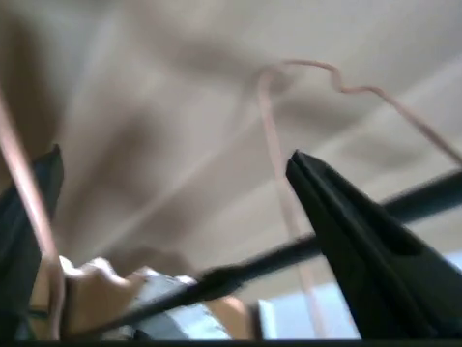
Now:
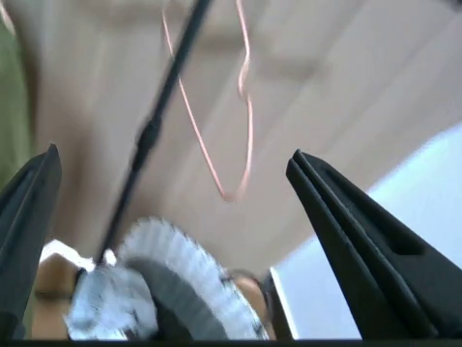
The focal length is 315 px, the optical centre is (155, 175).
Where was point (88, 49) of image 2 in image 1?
[141, 104]
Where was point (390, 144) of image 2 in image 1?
[437, 237]
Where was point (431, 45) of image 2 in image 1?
out of view
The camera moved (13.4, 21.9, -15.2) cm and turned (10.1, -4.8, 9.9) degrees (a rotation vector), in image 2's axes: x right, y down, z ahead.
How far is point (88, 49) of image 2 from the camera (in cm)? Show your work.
Same point in image 1: (141, 104)
Lens distortion: small
Corrected for the turn = (141, 104) rotated by (-10.1, 4.8, -9.9) degrees = (160, 162)
Parallax in y = 162 − 49 = 113 px
Pixels from centre = 162 − 175 = -13 px
Depth = (focal length × move down − pixels from centre × move ahead) ÷ parallax = (315 × 21.9 − (-13) × (-15.2)) ÷ 113 = (6898.5 − 197.6) ÷ 113 = 6700.9 ÷ 113 = 59.3 cm
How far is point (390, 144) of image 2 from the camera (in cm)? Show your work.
Same point in image 1: (437, 237)
Lens distortion: small
Corrected for the turn = (437, 237) rotated by (-10.1, 4.8, -9.9) degrees = (514, 246)
Parallax in x = 514 − 390 = 124 px
Pixels from centre = 514 − 155 = 359 px
Depth = (focal length × move right − pixels from centre × move ahead) ÷ parallax = (315 × 13.4 − 359 × (-15.2)) ÷ 124 = (4221 − (-5456.8)) ÷ 124 = 9677.8 ÷ 124 = 78.0 cm
